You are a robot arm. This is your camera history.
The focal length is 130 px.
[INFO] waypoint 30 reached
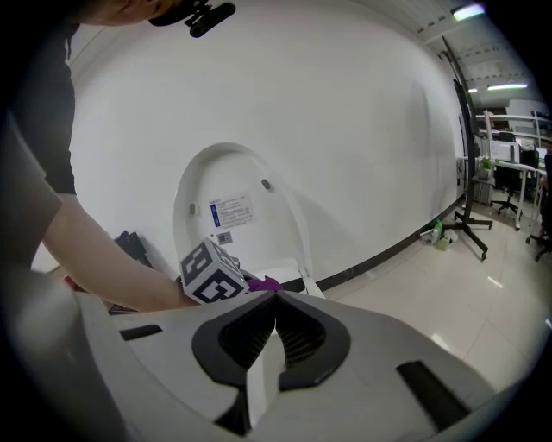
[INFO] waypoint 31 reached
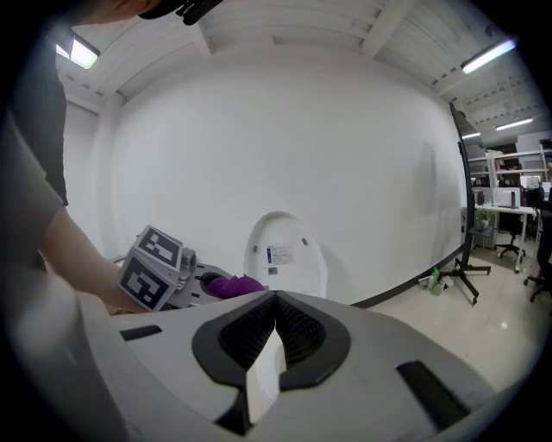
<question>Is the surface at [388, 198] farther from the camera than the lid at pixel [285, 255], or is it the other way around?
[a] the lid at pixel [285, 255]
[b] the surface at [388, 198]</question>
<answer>[b] the surface at [388, 198]</answer>
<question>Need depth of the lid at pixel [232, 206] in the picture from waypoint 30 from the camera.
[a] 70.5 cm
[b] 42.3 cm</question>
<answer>[b] 42.3 cm</answer>
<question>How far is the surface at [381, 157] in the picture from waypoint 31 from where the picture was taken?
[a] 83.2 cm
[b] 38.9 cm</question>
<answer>[a] 83.2 cm</answer>
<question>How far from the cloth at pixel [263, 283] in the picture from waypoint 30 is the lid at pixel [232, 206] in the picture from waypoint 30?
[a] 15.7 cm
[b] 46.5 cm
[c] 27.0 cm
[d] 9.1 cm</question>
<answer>[c] 27.0 cm</answer>
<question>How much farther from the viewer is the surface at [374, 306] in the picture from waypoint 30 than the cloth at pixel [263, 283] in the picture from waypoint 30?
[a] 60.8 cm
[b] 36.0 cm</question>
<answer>[b] 36.0 cm</answer>
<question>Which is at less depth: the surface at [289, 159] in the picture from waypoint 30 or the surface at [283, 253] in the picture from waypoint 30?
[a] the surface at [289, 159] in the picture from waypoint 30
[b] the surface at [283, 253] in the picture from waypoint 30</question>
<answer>[b] the surface at [283, 253] in the picture from waypoint 30</answer>
